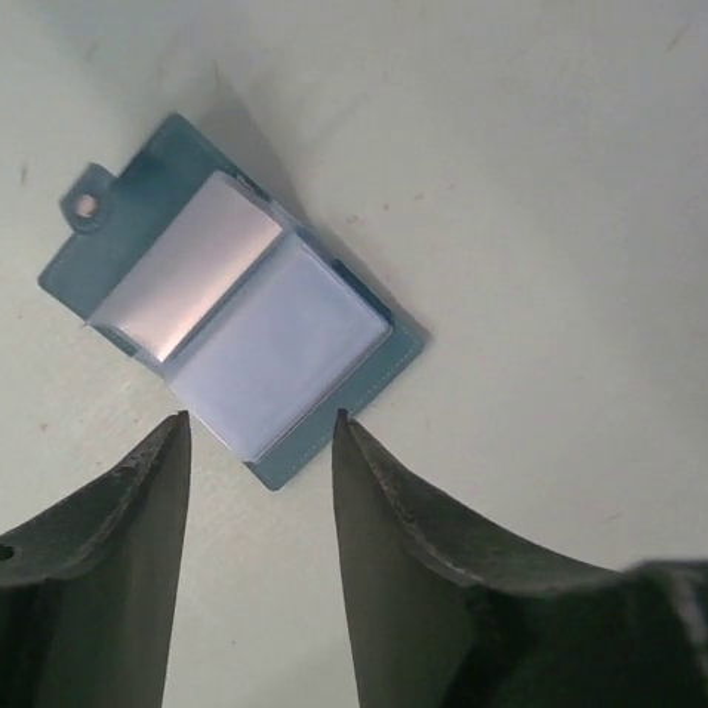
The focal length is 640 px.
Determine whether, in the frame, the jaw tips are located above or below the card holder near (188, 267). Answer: Below.
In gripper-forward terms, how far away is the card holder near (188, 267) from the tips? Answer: 14.8 centimeters.
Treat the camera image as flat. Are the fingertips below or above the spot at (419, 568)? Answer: Above.
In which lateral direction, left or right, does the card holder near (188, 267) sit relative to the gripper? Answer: Left.
